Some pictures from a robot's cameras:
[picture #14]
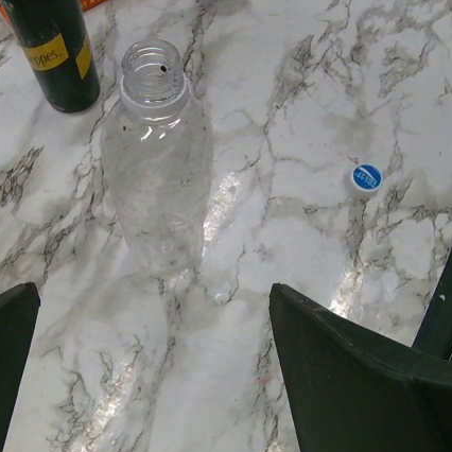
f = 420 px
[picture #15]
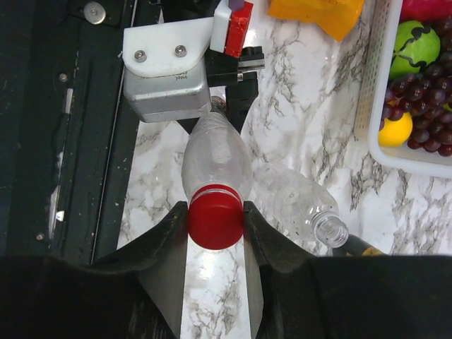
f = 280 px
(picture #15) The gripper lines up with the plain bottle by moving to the right.
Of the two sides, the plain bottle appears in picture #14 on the left.
